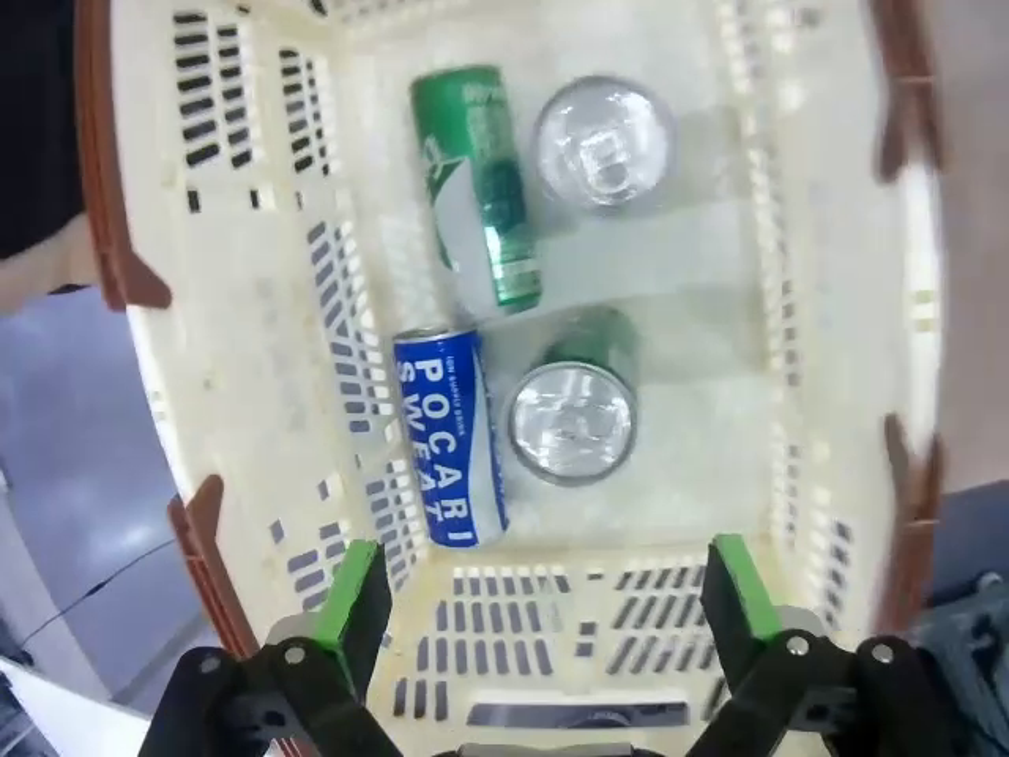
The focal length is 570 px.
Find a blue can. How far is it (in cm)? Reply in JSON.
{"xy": [446, 409], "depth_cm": 31.9}
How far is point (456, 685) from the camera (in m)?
0.272
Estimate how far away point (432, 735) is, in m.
0.242
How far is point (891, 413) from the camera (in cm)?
14.0
